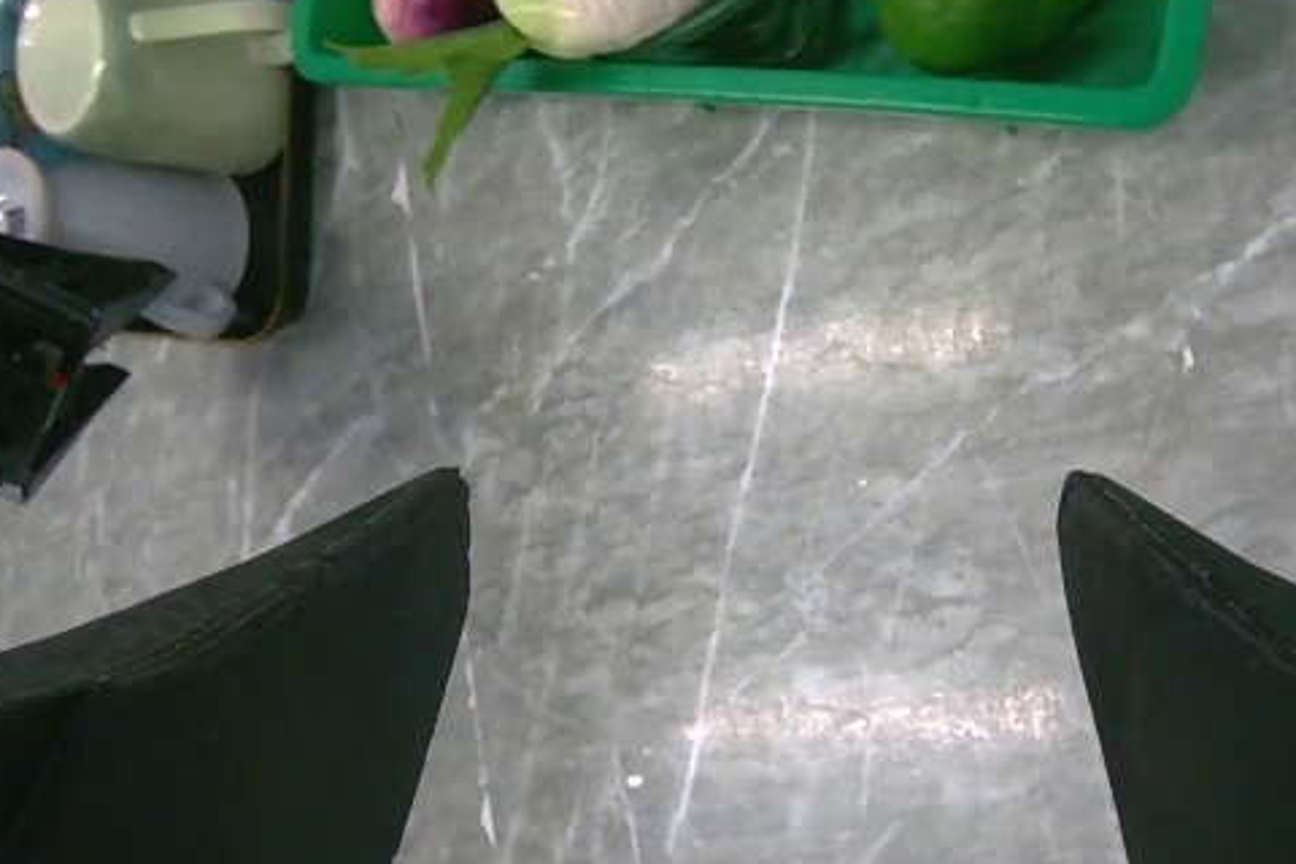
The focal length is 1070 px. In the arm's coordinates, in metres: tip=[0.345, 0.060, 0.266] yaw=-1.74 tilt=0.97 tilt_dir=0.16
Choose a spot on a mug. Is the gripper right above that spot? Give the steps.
Mug: pixel (141, 68)
Going straight down, the gripper lands at: (1099, 428)
Error right in the image ≈ -0.389 m
Error up in the image ≈ 0.155 m
Image right, in the arm's axes = (cos(yaw), sin(yaw)) = (cos(-1.74), sin(-1.74)) = (-0.168, -0.986)
Image up, in the arm's axes = (-sin(yaw), cos(yaw)) = (0.986, -0.168)
Move = error right · image right + error up · image up = -0.389 · (-0.168, -0.986) + 0.155 · (0.986, -0.168) = (0.218, 0.358) m
Goal = tip + move = (0.345, 0.060) + (0.218, 0.358) = (0.563, 0.418) m
Distance to move = √(0.218² + 0.358²) = 0.419 m
Lined up (within 0.02 m)? 0.419 ≥ 0.02, so no
